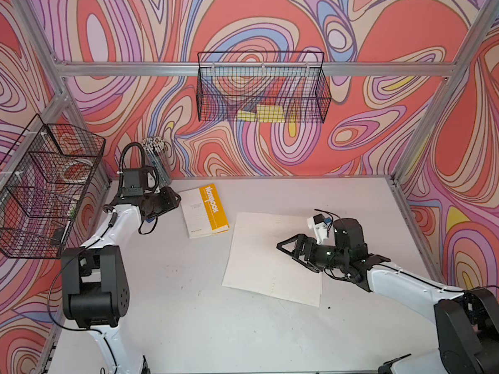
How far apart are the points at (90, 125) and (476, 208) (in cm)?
123.0
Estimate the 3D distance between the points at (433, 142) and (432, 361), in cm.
78.8
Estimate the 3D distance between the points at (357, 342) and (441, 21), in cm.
90.6
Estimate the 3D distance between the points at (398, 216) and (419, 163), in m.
0.214
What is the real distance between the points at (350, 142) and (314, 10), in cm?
48.3
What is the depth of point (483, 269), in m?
0.831
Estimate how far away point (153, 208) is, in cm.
82.1
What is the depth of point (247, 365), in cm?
79.6
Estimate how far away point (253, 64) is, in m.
0.899
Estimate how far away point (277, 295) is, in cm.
91.2
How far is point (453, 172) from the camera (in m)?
0.939
